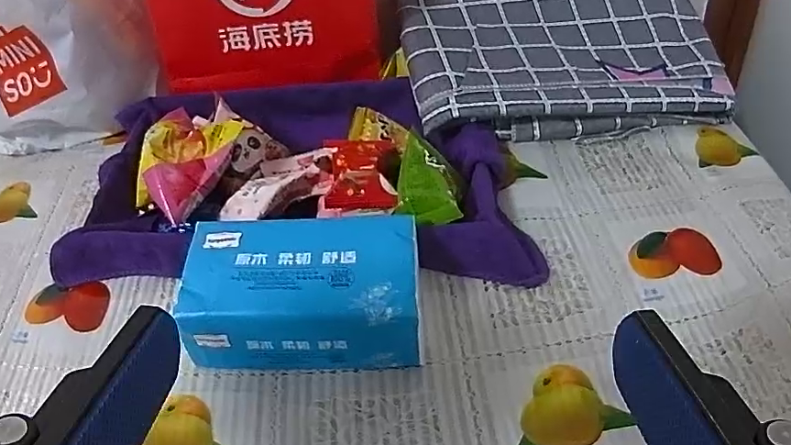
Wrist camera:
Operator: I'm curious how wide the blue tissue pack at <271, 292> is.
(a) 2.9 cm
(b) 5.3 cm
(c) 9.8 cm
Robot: (c) 9.8 cm
